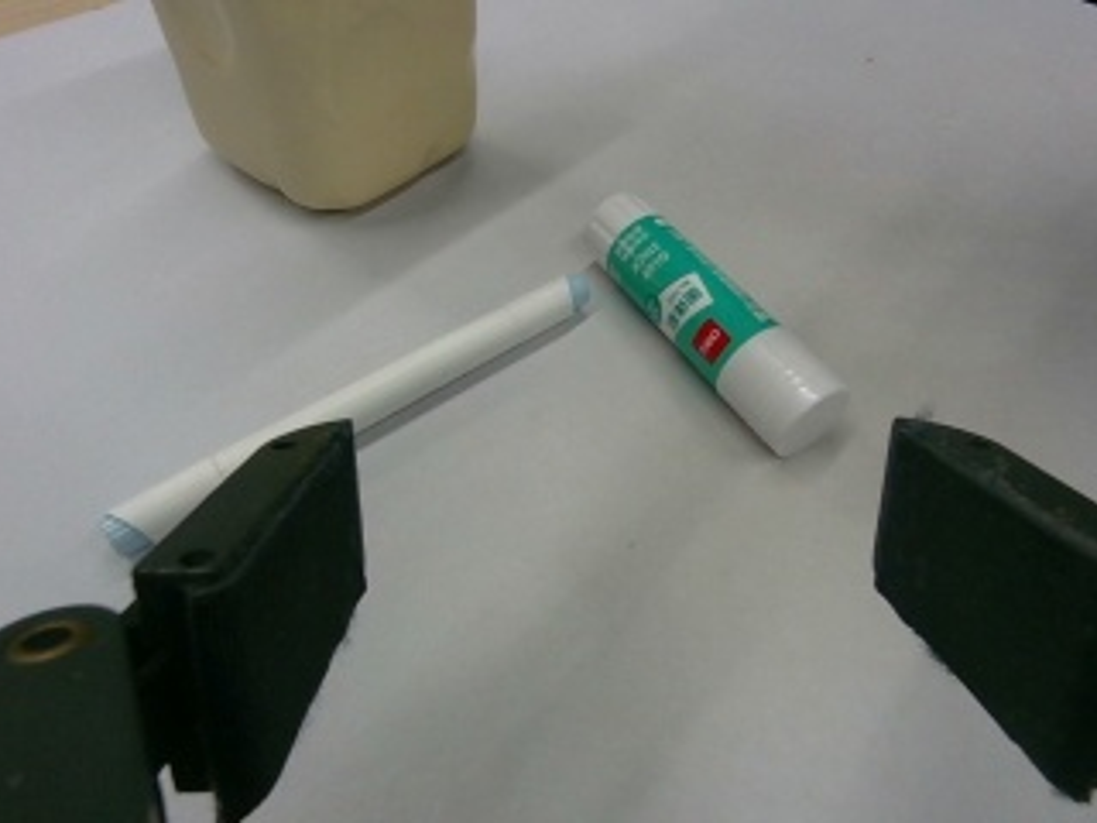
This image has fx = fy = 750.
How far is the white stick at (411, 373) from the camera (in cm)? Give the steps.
Real size ~ 14.5 cm
Endpoints: (109, 540), (584, 279)
Size in the image = sqrt((584 - 109)**2 + (540 - 279)**2) = 542 px
Distance from the camera = focal length * real size / size in the image = 750 * 14.5 / 542 = 20.1 cm
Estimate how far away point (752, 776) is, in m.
0.156
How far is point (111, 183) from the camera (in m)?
0.266
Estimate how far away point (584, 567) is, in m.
0.184
